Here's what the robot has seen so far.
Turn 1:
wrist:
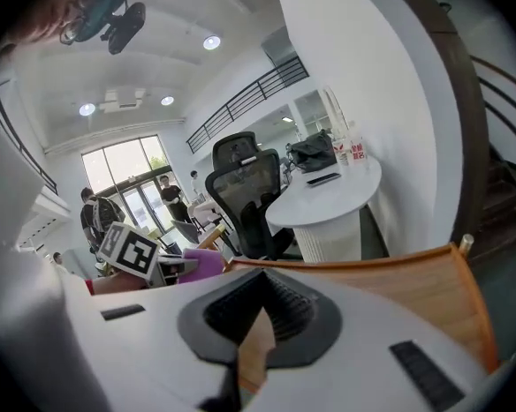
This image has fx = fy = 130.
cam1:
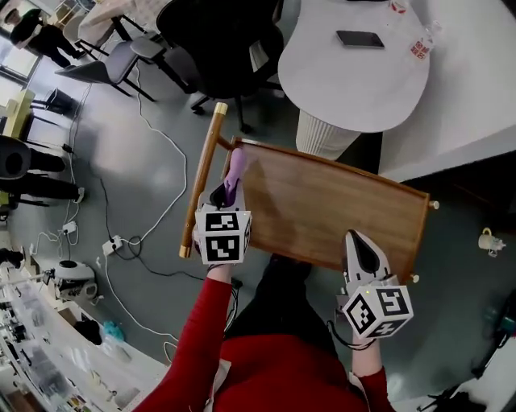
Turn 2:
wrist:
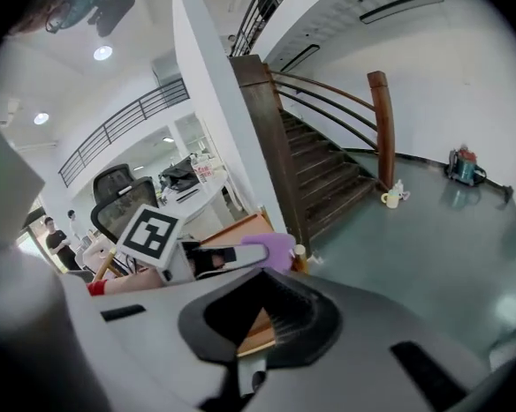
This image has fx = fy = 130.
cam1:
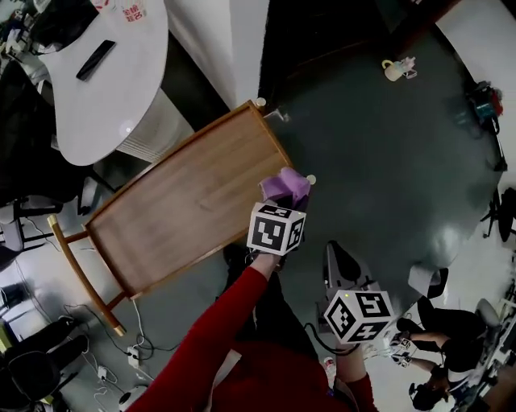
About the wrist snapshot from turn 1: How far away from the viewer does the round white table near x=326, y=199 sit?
41.8 cm
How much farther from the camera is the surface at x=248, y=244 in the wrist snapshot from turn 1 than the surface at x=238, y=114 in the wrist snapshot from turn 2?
39.5 cm
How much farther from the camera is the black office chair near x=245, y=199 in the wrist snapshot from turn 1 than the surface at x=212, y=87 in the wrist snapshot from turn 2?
41.7 cm
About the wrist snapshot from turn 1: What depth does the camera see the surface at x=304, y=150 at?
83.6 cm
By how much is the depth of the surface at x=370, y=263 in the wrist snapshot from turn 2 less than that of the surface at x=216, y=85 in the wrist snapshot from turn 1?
299.9 cm
